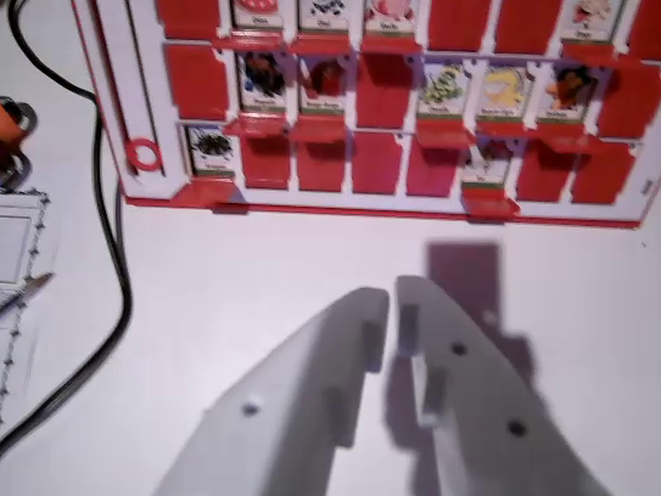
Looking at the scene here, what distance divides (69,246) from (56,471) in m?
0.126

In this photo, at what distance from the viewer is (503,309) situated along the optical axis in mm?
242

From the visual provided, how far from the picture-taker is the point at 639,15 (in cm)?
18.4

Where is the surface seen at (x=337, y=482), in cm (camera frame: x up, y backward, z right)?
(-12.3, -22.4, 0.4)

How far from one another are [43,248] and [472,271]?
10.21 inches

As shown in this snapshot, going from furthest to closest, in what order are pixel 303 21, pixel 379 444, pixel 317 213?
1. pixel 317 213
2. pixel 379 444
3. pixel 303 21

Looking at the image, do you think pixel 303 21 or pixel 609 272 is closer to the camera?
pixel 303 21

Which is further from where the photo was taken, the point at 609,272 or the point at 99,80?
the point at 609,272

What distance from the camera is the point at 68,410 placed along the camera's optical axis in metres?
0.242

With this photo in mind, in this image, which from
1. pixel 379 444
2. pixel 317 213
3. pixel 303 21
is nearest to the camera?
pixel 303 21

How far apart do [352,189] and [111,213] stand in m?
0.149

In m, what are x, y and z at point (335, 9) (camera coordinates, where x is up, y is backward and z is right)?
(0.113, -0.198, 0.002)

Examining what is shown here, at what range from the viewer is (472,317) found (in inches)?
9.58

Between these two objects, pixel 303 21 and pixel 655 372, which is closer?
pixel 303 21

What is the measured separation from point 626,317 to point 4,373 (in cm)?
35.8

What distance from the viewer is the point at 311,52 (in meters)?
0.192

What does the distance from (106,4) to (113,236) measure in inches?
5.00

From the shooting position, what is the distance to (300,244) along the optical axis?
0.841 ft

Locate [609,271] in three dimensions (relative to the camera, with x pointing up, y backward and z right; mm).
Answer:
(-14, -244, 164)

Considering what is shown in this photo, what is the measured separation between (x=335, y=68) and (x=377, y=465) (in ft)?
0.680

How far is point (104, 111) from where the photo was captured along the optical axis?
0.227m

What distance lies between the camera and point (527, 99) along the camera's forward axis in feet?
0.695

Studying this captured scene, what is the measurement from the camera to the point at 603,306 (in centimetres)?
24.0
